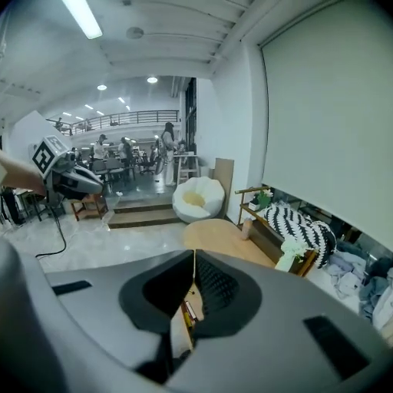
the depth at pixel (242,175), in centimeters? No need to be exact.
142 centimeters.
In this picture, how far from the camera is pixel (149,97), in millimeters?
3012 millimeters.
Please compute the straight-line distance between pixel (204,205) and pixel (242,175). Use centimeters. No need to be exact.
76 centimeters.
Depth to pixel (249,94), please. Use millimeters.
1005 millimeters.
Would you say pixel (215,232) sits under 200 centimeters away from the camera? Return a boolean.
True
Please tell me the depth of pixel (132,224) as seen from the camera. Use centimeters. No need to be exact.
173 centimeters.
